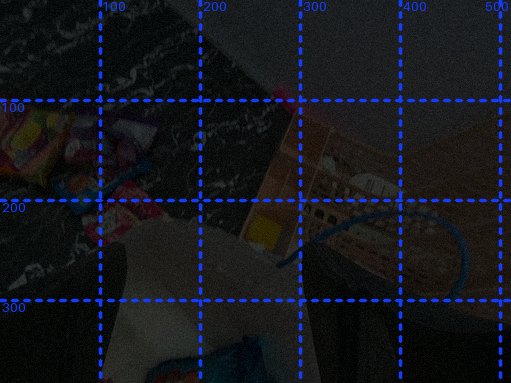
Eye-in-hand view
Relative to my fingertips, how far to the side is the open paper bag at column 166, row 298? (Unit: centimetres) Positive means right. -8.1
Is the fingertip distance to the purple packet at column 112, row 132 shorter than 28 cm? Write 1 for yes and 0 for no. 0
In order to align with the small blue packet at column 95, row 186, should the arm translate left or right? left
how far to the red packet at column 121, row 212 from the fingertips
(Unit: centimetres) 42.4
